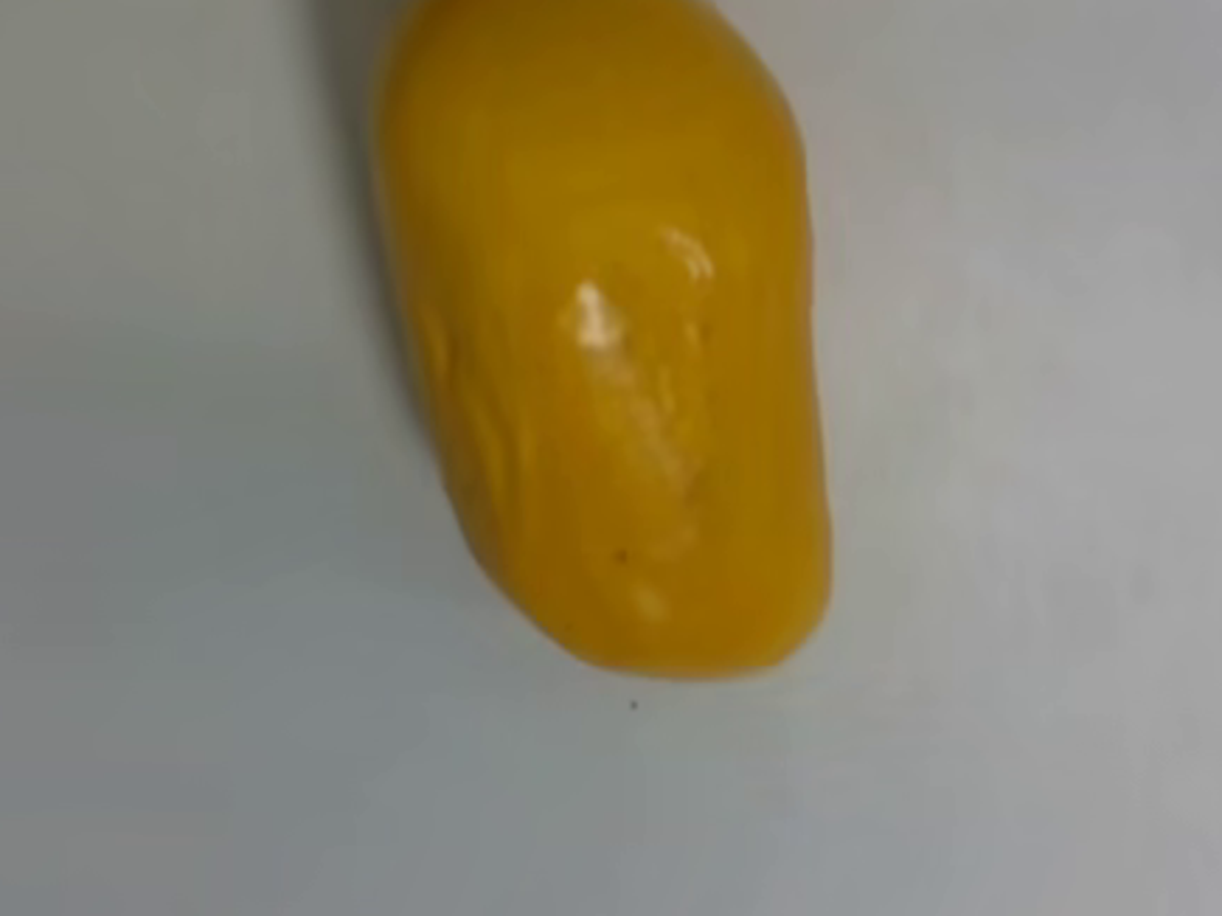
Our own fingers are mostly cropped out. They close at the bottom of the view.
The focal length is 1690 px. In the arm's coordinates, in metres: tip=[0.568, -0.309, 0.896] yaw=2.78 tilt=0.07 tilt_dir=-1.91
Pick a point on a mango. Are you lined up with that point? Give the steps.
Mango: at (608, 299)
Going straight down, the gripper lands at: (561, 406)
Offset right in the picture ≈ 0.006 m
Offset up in the picture ≈ 0.015 m
Picture right, in the arm's axes = (cos(yaw), sin(yaw)) = (cos(2.78), sin(2.78)) = (-0.935, 0.354)
Picture up, in the arm's axes = (-sin(yaw), cos(yaw)) = (-0.354, -0.935)
Move = offset right × picture right + offset up × picture up = 0.006 × (-0.935, 0.354) + 0.015 × (-0.354, -0.935) = (-0.011, -0.012) m
Goal = tip + move = (0.568, -0.309) + (-0.011, -0.012) = (0.557, -0.321) m
Length of the move = √((-0.011)² + (-0.012)²) = 0.016 m
Lined up (within 0.02 m)? 0.016 < 0.02, so yes
